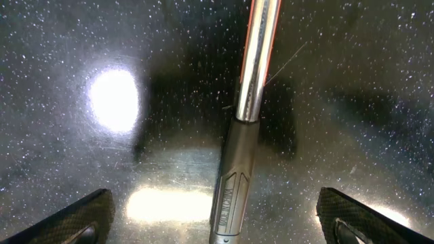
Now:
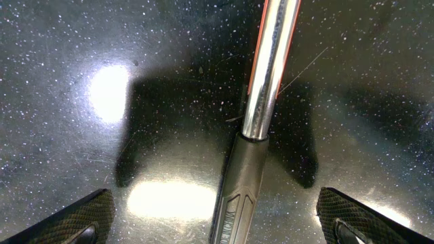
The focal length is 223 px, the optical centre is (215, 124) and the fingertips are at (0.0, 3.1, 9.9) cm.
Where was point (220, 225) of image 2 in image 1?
[219, 203]
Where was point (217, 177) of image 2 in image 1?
[215, 160]
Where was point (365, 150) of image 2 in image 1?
[345, 132]
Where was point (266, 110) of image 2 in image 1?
[256, 95]
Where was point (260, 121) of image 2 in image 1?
[251, 105]
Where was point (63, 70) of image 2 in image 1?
[80, 66]
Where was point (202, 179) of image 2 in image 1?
[202, 162]
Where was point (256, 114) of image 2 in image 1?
[248, 99]
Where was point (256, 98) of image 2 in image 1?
[247, 85]
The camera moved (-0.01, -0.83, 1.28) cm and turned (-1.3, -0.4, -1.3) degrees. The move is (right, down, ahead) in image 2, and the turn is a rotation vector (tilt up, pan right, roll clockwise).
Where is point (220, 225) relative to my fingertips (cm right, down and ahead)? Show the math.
Same point in image 1: (219, 203)
Lens distortion: small
Without the rotation = (219, 203) rotated by (1.3, 0.4, 1.3) degrees = (219, 197)
Disparity in y = 197 - 225 = -28 px
Pixels from centre = 197 - 124 = 73 px
Depth = (focal length * move down - pixels from centre * move ahead) / disparity = (223 * (-0.83) - 73 * 1.28) / (-28) = (-185.09 - 93.44) / (-28) = -278.53 / (-28) = 9.9 cm
Right of the camera = (x - centre x) * depth / focal length = (220 - 215) * 9.9 / 223 = 0.2 cm
Down from the camera = (y - centre y) * depth / focal length = (225 - 124) * 9.9 / 223 = 4.5 cm
Offset = (right, down, depth) - fingertips = (0.2, 4.5, 9.9) - (0.0, 3.1, 9.9) = (0.2, 1.4, 0.0) cm
Between the fingers? maybe
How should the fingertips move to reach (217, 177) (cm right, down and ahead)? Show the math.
Same point in image 1: (215, 160)
Lens distortion: small
Without the rotation = (215, 160) rotated by (1.3, 0.4, 1.3) degrees = (216, 155)
Disparity in y = 155 - 177 = -22 px
Pixels from centre = 155 - 124 = 31 px
Depth = (focal length * move down - pixels from centre * move ahead) / disparity = (223 * (-0.83) - 31 * 1.28) / (-22) = (-185.09 - 39.68) / (-22) = -224.77 / (-22) = 10.2 cm
Right of the camera = (x - centre x) * depth / focal length = (217 - 215) * 10.2 / 223 = 0.1 cm
Down from the camera = (y - centre y) * depth / focal length = (177 - 124) * 10.2 / 223 = 2.4 cm
Offset = (right, down, depth) - fingertips = (0.1, 2.4, 10.2) - (0.0, 3.1, 9.9) = (0.1, -0.7, 0.3) cm
Between the fingers? maybe
